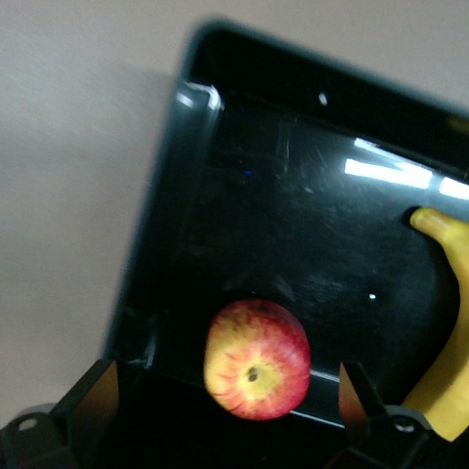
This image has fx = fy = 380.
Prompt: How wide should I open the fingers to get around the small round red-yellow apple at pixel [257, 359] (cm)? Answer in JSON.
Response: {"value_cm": 6.5}

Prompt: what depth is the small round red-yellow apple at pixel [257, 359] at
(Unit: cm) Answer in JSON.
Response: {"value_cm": 22.3}

